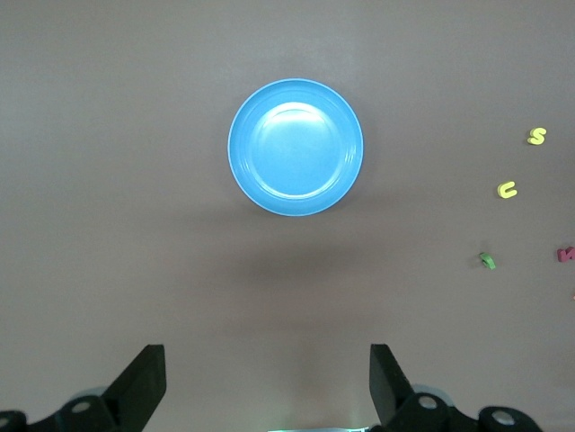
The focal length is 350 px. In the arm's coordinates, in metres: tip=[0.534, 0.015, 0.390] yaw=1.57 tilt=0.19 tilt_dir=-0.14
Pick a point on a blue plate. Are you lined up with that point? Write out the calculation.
Blue plate: at (296, 139)
Going straight down, the gripper lands at: (290, 190)
Error right in the picture ~ 0.011 m
Error up in the picture ~ 0.077 m
Picture right, in the arm's axes = (cos(yaw), sin(yaw)) = (cos(1.57), sin(1.57)) = (0.001, 1.000)
Picture up, in the arm's axes = (-sin(yaw), cos(yaw)) = (-1.000, 0.001)
Move = error right * picture right + error up * picture up = 0.011 * (0.001, 1.000) + 0.077 * (-1.000, 0.001) = (-0.077, 0.011) m
Target = tip + move = (0.534, 0.015) + (-0.077, 0.011) = (0.457, 0.026) m
Distance to move = sqrt((-0.077)**2 + 0.011**2) = 0.078 m
Lined up (within 0.02 m)? 0.078 >= 0.02, so no
